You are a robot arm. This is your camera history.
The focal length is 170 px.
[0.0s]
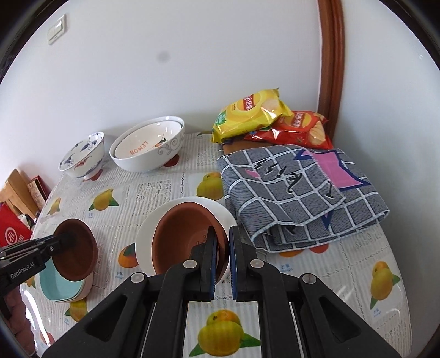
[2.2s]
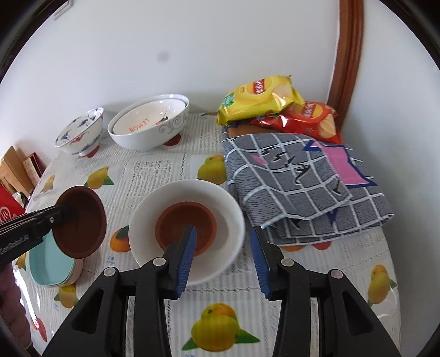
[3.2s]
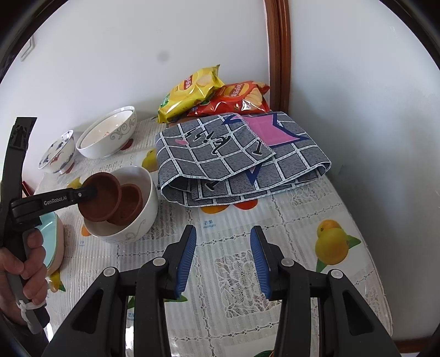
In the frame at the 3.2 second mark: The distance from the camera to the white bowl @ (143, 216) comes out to 18.1 centimetres.
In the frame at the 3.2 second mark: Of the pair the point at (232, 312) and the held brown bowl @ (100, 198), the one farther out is the held brown bowl @ (100, 198).
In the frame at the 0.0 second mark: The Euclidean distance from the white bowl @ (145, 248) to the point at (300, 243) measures 20.0 centimetres.
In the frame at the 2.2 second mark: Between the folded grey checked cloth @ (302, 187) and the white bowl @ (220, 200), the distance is 12.5 centimetres.
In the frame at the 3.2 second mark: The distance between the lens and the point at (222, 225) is 22.4 centimetres.
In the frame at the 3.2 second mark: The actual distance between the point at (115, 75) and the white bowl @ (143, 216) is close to 46.9 centimetres.
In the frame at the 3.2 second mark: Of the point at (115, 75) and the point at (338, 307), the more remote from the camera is the point at (115, 75).
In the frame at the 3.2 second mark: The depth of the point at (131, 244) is 21.7 centimetres.
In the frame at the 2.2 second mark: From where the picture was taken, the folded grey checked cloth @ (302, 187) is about 22.9 centimetres away.
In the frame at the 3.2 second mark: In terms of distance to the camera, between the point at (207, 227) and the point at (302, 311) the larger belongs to the point at (207, 227).
